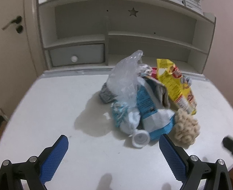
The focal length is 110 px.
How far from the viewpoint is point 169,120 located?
0.18 metres

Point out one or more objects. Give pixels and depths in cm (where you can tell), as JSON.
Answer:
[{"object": "white table", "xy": [48, 117], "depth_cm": 22.3}, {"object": "white bottle cap", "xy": [140, 139], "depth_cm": 18.0}, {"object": "yellow snack bag", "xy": [176, 87], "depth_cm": 22.9}, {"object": "door", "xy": [1, 49]}, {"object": "clear plastic bag", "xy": [127, 80]}, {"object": "small drawer", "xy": [75, 56], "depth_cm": 40.0}]

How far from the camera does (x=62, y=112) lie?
0.782 feet

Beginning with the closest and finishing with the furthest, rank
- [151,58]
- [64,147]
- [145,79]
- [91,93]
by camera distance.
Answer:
[64,147], [145,79], [91,93], [151,58]

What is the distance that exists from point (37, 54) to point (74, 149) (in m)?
0.63

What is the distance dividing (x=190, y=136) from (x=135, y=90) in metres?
0.14

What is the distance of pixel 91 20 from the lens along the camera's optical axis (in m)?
0.42

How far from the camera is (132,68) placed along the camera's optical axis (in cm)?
15.3

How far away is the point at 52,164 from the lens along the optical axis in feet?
0.21

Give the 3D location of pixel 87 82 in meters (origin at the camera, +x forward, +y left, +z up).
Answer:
(0.333, 0.087, 0.039)

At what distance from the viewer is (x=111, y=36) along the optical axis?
1.169 feet

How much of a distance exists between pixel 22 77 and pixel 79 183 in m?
0.70

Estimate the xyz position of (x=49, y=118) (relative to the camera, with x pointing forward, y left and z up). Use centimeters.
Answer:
(22.2, 15.4, -5.1)

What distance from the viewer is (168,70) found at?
22.3 cm

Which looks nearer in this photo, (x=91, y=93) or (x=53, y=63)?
(x=91, y=93)

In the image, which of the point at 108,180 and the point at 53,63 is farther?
the point at 53,63

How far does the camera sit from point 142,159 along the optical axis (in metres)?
0.16

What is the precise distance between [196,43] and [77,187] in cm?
73.7
